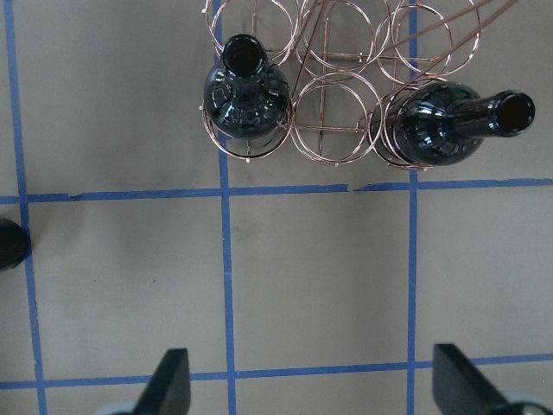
**Question:** Farther one, the bottle located at <246, 95> or the round lip located at <244, 41>?
**Answer:** bottle

**Question:** Set the gripper width for the round lip located at <244, 41>: how wide is it? I need it in centimeters. Number only.
**Answer:** 2.4

